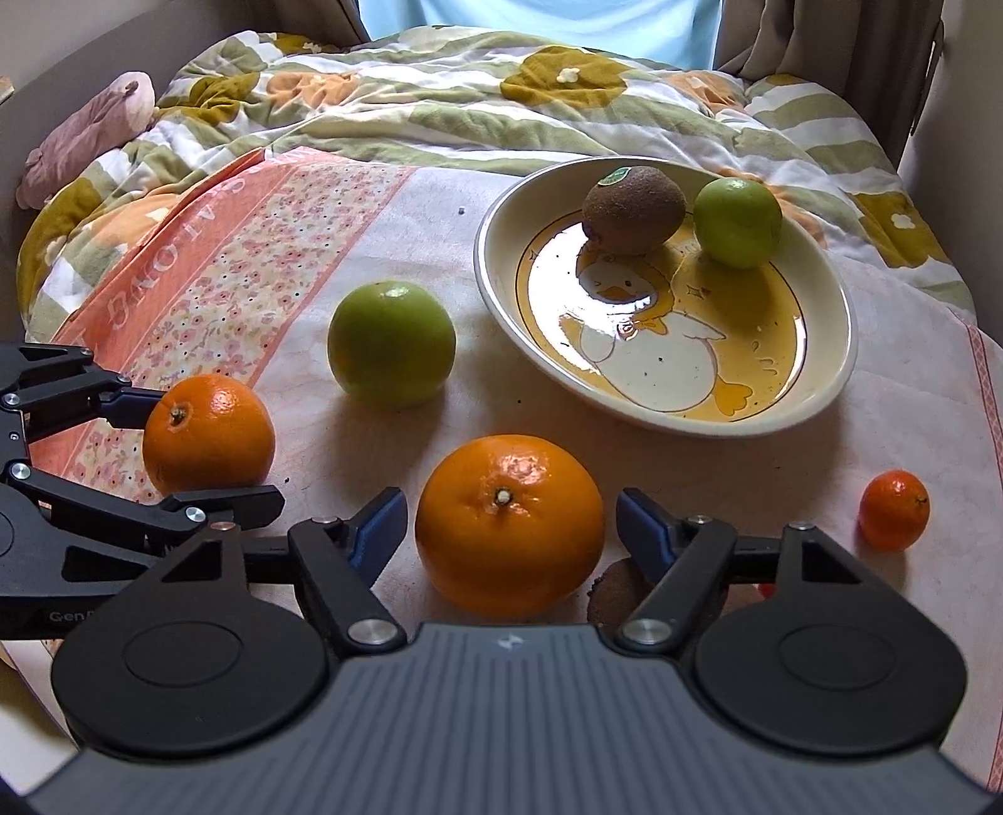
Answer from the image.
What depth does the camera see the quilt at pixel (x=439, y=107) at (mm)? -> 718
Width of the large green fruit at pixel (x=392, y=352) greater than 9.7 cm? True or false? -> false
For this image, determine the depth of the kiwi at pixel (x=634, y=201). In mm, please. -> 219
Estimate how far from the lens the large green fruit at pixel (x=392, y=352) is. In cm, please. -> 17.4
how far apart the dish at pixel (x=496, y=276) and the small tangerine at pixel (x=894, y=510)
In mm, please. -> 209
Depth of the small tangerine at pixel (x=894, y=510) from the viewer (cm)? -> 14.1
